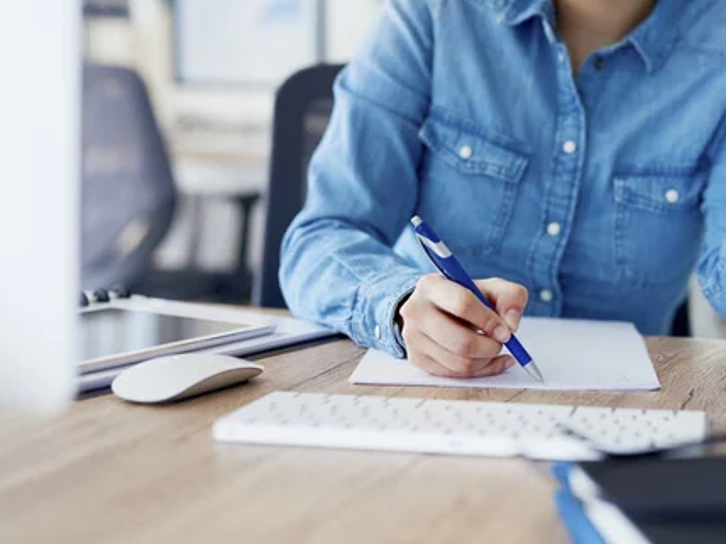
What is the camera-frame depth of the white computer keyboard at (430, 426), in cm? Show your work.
Edge pixels: (221, 417), (697, 438)
Actual size parallel to the image plane ≈ 30.2 cm
Size in pixels = √((697 - 221)² + (438 - 417)²) = 476 px
Focal length ≈ 1150 px
Depth = focal length × actual size / size in pixels = 1150 × 30.2 / 476 = 73.0 cm
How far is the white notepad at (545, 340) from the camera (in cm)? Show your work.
Edge pixels: (356, 366), (657, 374)
Actual size parallel to the image plane ≈ 25.1 cm
Size in pixels = √((657 - 356)² + (374 - 366)²) = 301 px
Depth = focal length × actual size / size in pixels = 1150 × 25.1 / 301 = 95.9 cm
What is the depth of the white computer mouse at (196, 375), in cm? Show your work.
Edge pixels: (112, 392), (258, 364)
Actual size parallel to the image plane ≈ 10.8 cm
Size in pixels = √((258 - 112)² + (392 - 364)²) = 149 px
Depth = focal length × actual size / size in pixels = 1150 × 10.8 / 149 = 83.4 cm
